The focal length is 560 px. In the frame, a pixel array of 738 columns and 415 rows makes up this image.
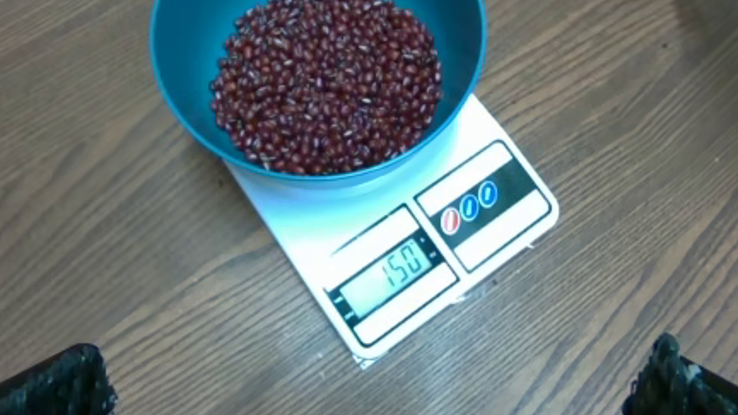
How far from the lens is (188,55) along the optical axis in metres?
0.300

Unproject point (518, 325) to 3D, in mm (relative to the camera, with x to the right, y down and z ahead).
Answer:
(89, 70, 330)

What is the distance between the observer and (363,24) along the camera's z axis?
1.079 feet

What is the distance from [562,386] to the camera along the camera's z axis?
32.0 cm

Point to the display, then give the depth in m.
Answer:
(388, 270), 0.322 m

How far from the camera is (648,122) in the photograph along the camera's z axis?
36.8cm

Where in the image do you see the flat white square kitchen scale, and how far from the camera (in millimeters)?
(303, 234), 324 millimeters

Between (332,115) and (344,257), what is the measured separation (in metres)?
0.081

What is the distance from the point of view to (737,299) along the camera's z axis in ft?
1.096

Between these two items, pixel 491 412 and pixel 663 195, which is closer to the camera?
pixel 491 412

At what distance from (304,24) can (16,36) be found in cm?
21.7

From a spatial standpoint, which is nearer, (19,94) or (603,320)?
(603,320)

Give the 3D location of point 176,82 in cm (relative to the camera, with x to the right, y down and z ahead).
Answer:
(-9.8, -6.4, 28.2)

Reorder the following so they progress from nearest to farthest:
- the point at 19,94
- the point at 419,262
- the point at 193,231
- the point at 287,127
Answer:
the point at 287,127 → the point at 419,262 → the point at 193,231 → the point at 19,94

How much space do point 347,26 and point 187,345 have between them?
0.210m

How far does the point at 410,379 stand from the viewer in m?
0.321

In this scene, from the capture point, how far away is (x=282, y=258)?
1.120ft

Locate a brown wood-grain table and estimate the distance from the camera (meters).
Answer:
(721, 214), 0.349 meters

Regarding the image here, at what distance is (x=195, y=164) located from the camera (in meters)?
0.359

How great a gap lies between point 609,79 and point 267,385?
29.9 cm

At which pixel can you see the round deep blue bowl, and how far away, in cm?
(192, 17), 29.9 cm
